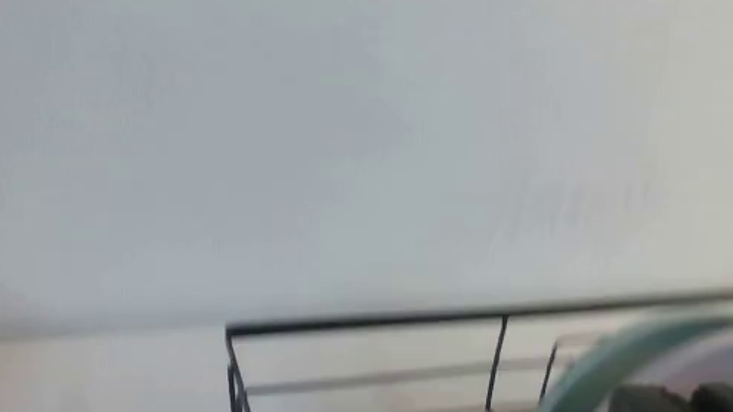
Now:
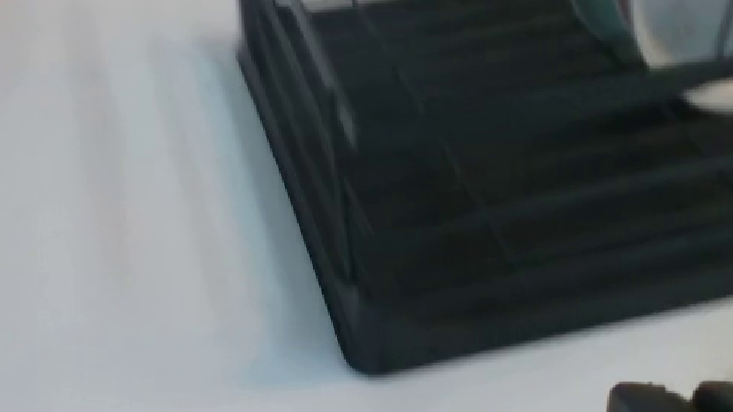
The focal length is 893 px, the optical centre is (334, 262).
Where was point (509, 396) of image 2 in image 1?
out of view
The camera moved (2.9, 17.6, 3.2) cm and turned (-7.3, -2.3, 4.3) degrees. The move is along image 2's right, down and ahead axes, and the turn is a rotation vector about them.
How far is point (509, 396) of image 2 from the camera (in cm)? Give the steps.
Same point in image 1: out of view, so can't triangulate
Depth by eye ≈ 39.1 cm
